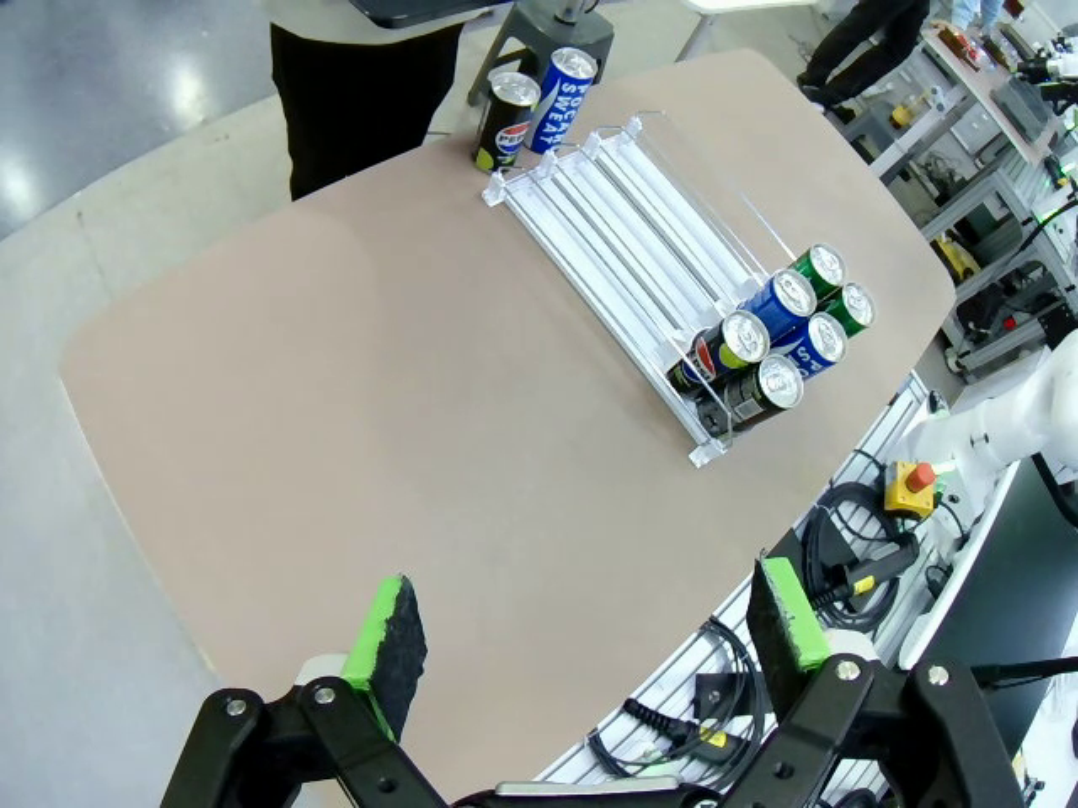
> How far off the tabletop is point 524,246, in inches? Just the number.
0
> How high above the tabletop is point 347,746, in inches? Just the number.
17
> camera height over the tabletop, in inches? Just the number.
21
